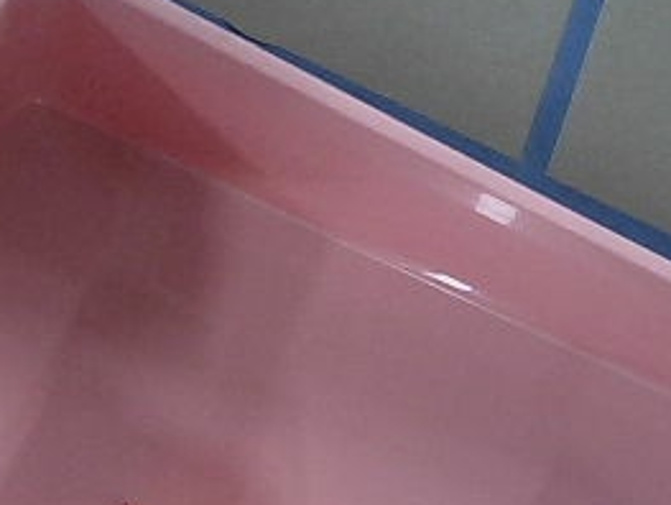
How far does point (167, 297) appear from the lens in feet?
1.082

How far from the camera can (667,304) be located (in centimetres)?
28.5

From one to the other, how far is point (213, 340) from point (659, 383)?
0.144 m

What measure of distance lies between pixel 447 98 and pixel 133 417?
132 mm

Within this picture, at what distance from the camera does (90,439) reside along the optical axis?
0.323 meters

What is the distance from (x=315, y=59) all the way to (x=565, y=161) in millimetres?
87

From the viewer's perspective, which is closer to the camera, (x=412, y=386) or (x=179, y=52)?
(x=179, y=52)

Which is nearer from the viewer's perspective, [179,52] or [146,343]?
[179,52]

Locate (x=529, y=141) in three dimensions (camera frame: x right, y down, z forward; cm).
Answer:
(6.1, -3.5, 36.8)

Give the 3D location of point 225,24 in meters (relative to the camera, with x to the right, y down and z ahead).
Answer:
(-0.031, -0.065, 0.339)

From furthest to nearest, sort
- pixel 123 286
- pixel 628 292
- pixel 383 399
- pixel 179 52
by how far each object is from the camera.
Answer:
pixel 383 399
pixel 123 286
pixel 628 292
pixel 179 52

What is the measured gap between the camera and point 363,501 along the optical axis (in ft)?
1.132

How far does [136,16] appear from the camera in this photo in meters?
0.233

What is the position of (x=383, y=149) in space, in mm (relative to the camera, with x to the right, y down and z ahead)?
(10, -22, 252)

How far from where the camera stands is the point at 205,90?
0.261m

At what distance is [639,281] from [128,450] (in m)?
0.145

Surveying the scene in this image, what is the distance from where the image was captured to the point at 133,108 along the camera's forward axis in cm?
29.6

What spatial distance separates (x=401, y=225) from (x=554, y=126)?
8.5 centimetres

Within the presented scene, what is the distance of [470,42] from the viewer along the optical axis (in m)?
0.362

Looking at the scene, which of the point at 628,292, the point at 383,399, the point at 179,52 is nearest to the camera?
the point at 179,52

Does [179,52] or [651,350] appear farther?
[651,350]

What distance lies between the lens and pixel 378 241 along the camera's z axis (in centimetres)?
33.5

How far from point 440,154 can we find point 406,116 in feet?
0.365
